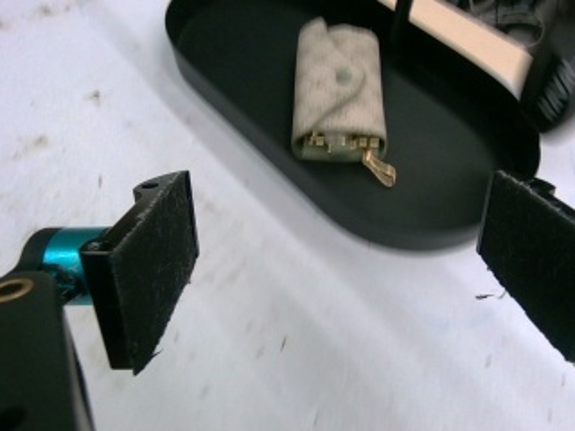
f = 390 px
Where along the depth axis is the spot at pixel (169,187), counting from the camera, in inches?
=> I'd estimate 3.8 inches.
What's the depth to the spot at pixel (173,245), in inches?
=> 3.8 inches.
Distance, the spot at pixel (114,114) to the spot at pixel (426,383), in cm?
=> They're about 26.7 centimeters apart.
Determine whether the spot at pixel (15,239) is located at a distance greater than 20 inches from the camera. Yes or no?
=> No
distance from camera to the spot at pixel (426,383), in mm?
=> The camera is 193 millimeters from the spot at pixel (426,383).
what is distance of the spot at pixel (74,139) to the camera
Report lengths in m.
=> Roughly 0.274 meters from the viewpoint.
